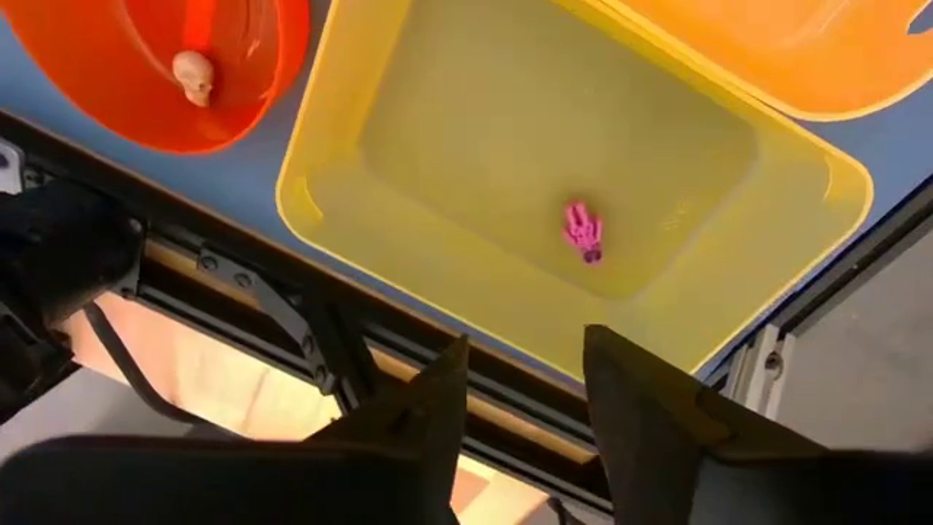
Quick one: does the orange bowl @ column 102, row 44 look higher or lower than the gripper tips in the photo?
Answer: Higher.
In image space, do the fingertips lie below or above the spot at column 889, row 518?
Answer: Above.
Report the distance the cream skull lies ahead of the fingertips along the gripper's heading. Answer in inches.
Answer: 5.5 in.
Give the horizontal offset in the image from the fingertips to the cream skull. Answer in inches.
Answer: 5.5 in to the left.
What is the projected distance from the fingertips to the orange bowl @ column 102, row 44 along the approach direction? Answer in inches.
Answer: 5.4 in.
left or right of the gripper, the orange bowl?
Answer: Left.
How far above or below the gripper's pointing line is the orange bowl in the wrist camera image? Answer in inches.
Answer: 3.1 in up.
